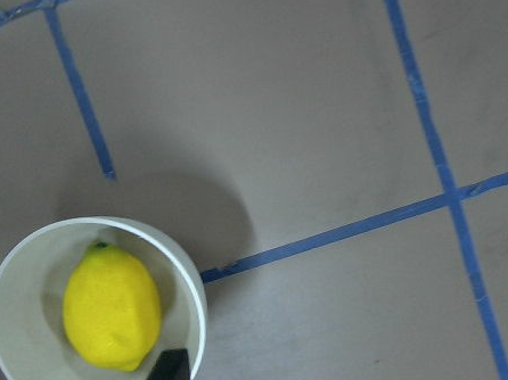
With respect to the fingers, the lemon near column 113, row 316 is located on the left.
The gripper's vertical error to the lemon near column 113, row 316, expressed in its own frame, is 0.07 m down.
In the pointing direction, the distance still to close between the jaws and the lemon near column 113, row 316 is 0.20 m.
